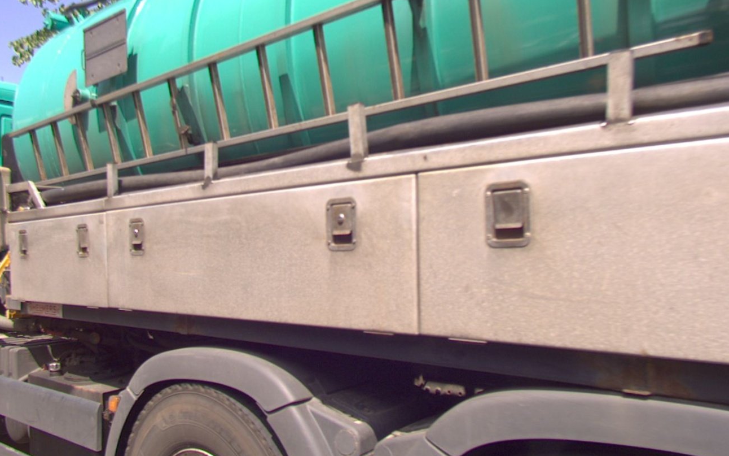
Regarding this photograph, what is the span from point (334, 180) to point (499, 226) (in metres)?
0.58

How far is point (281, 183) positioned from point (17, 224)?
2.69 metres

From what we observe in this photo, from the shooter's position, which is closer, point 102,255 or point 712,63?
point 712,63

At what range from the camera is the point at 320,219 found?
1.48 m

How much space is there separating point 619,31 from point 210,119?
65.9 inches

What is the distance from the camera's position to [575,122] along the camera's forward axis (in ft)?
3.63

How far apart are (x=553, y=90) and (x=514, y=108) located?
298 millimetres

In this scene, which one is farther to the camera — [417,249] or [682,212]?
[417,249]

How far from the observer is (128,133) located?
281cm

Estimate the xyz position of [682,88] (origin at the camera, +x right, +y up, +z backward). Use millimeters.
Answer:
(562, 239, -1056)

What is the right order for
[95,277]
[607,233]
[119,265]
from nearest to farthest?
[607,233] → [119,265] → [95,277]

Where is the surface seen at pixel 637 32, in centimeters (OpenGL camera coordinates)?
(59, 41, -129)

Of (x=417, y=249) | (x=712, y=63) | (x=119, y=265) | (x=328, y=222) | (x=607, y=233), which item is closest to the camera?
(x=607, y=233)

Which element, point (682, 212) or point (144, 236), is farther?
point (144, 236)

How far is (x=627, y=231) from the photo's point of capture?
1.04 metres

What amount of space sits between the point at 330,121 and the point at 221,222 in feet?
1.52

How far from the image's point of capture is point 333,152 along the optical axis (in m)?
1.78

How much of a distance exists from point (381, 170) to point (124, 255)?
3.19ft

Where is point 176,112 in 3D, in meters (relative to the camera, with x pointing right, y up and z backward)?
(-0.85, 0.51, -2.52)

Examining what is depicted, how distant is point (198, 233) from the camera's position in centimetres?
184

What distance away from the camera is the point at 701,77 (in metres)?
1.18

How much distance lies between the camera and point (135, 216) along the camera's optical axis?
1.96m

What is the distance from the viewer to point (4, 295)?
3155 mm
